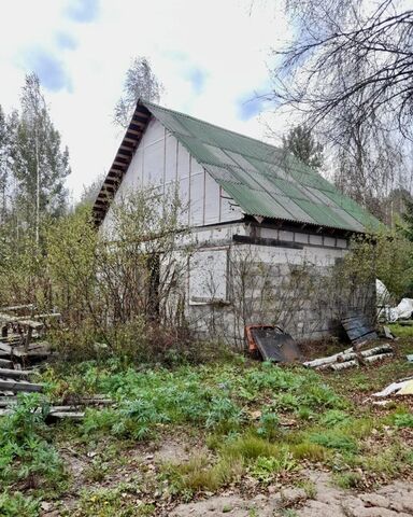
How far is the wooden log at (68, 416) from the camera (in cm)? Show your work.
Edge pixels: (48, 414), (84, 416)
Actual size: about 38.7 cm
Size in the image = sqrt((84 - 48)^2 + (416 - 414)^2) = 36 px
Focal length: about 430 px
Depth = focal length * actual size / size in the image = 430 * 38.7 / 36 = 462.2 cm
